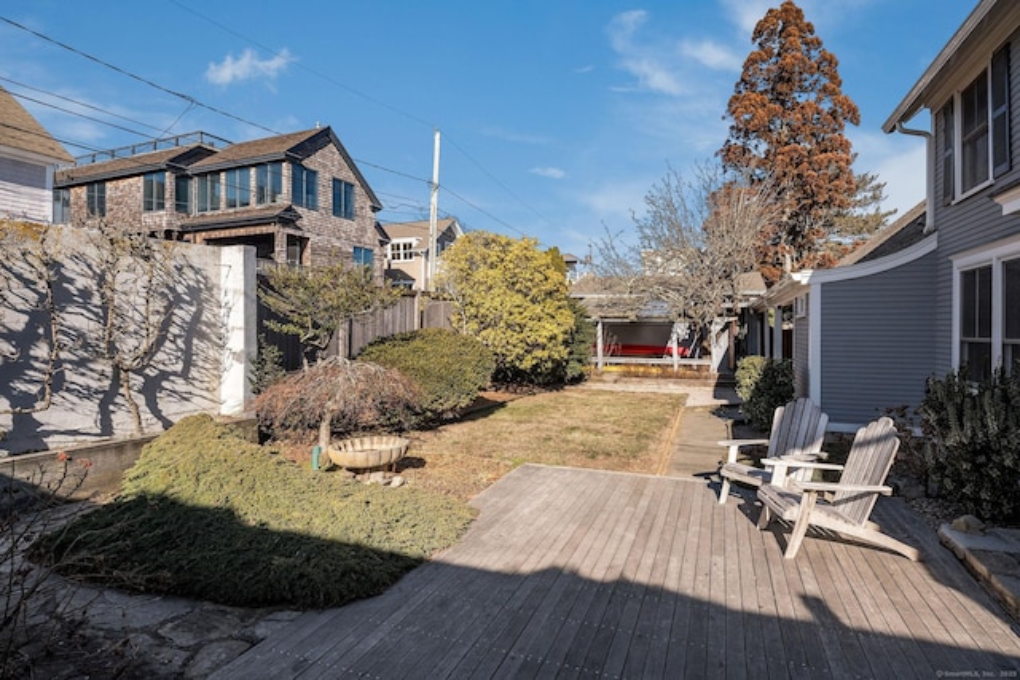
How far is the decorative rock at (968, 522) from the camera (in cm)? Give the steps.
Edges: (950, 523), (986, 527)
Real span: about 28.0 cm
Apparent span = sqrt((986 - 950)^2 + (527 - 523)^2) = 36 px
Focal length: about 570 px
Depth = focal length * real span / apparent span = 570 * 28.0 / 36 = 443.3 cm
